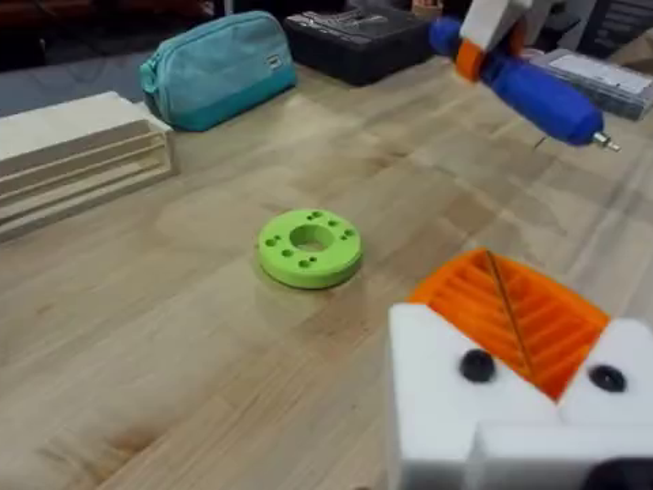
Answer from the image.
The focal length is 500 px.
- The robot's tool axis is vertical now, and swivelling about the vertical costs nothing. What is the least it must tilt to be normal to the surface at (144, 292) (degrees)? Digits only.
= 0
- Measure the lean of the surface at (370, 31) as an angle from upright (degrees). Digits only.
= 87
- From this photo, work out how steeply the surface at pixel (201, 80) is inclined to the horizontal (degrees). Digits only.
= 65
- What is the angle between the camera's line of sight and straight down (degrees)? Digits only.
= 51
